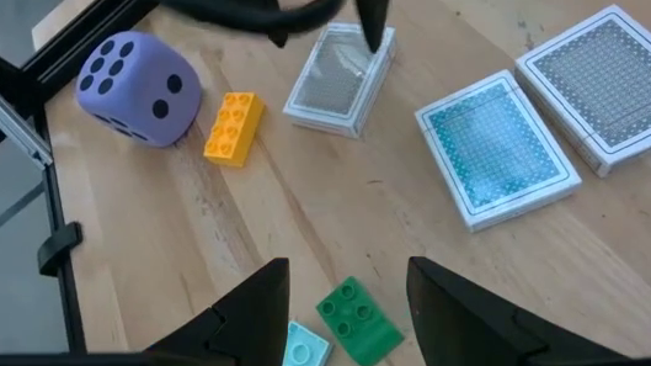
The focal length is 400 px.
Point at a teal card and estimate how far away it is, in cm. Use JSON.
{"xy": [499, 147], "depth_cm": 24.6}
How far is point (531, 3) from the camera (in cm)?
29.0
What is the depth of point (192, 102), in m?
0.382
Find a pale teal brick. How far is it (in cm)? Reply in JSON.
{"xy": [302, 362], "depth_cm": 25.3}
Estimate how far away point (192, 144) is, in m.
0.383
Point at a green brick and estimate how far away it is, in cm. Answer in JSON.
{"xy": [359, 319], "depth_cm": 24.1}
